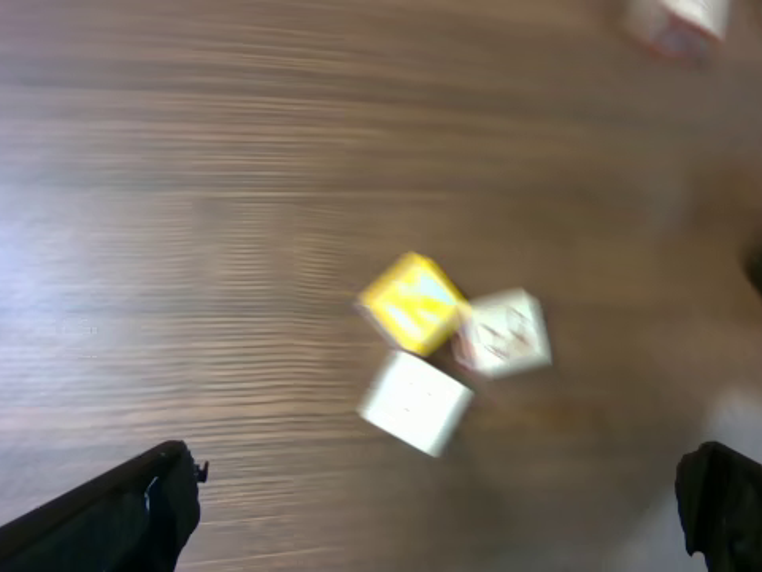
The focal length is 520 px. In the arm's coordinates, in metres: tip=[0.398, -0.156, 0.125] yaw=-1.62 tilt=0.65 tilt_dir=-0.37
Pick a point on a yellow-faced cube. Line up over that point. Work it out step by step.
Yellow-faced cube: at (411, 302)
Where the gripper would land: (378, 416)
Error right in the picture ~ 0.012 m
Error up in the picture ~ 0.044 m
Picture right, in the arm's axes = (cos(yaw), sin(yaw)) = (cos(-1.62), sin(-1.62)) = (-0.049, -0.999)
Picture up, in the arm's axes = (-sin(yaw), cos(yaw)) = (0.999, -0.049)
Move = error right * picture right + error up * picture up = 0.012 * (-0.049, -0.999) + 0.044 * (0.999, -0.049) = (0.043, -0.014) m
New position = tip + move = (0.398, -0.156) + (0.043, -0.014) = (0.441, -0.170) m
Length of the move = sqrt(0.043**2 + (-0.014)**2) = 0.045 m
Lined up already (within 0.02 m)? 0.045 >= 0.02, so no
